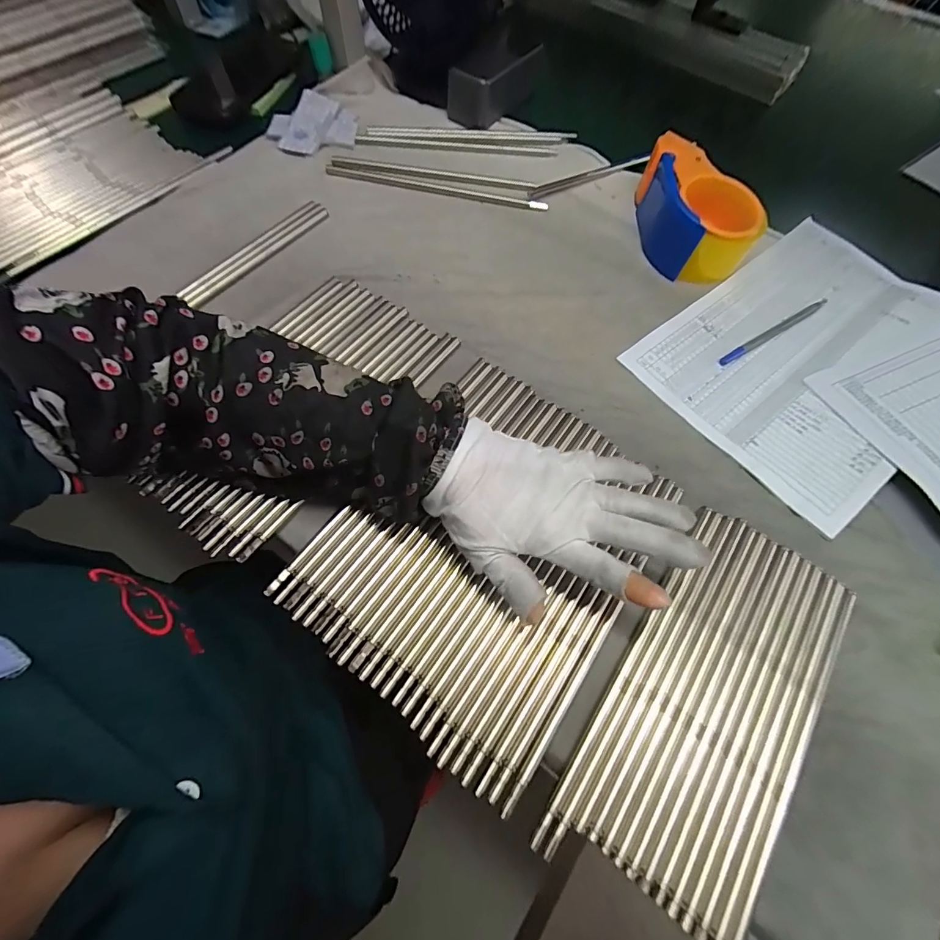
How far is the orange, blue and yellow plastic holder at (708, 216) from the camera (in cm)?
42.5
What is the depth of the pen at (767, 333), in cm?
39.7
